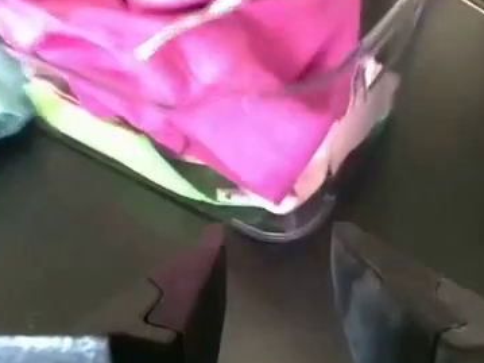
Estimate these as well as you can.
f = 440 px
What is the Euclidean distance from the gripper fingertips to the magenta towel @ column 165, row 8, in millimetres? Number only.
144
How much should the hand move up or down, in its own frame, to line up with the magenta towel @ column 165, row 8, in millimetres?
up by 56
